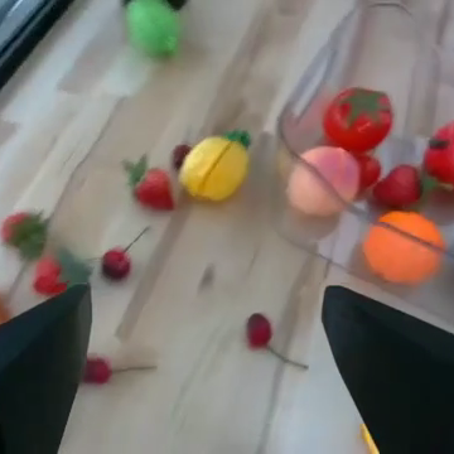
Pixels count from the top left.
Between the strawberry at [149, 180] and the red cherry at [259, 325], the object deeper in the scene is the strawberry.
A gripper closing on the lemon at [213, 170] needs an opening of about 5.3 centimeters.
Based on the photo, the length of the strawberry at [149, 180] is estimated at 4.7 centimeters.
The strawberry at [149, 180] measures 3.1 centimeters across.
